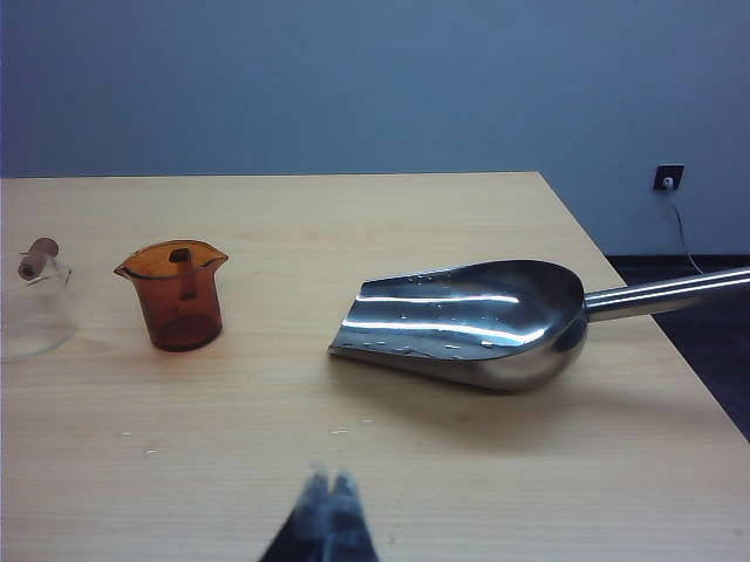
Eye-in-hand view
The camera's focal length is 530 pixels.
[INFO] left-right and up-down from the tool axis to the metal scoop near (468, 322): 6 centimeters to the right and 14 centimeters down
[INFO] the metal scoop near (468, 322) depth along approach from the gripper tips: 24 centimeters
